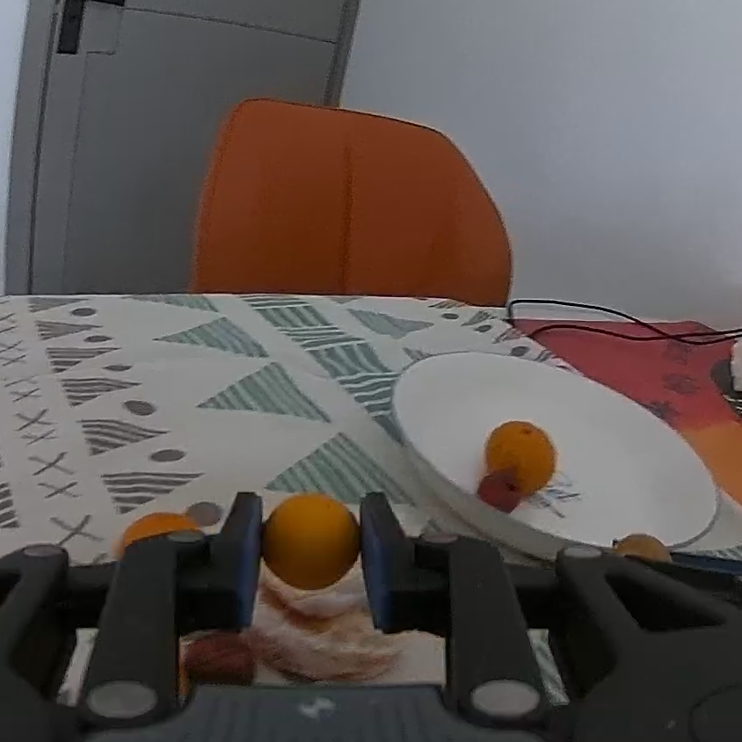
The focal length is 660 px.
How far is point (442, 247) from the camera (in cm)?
90.4
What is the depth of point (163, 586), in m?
0.08
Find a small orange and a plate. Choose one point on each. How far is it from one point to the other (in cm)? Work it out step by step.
Small orange: at (309, 534), depth ~ 13.0 cm
Plate: at (627, 474), depth ~ 37.8 cm
Gap in the image plane ~ 20.3 cm
Depth gap = 37.8 - 13.0 = 24.8 cm
Straight-line distance = sqrt(gap in the image plane**2 + depth gap**2) = sqrt(20.3**2 + 24.8**2) = 32.0 cm
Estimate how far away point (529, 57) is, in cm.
114.9
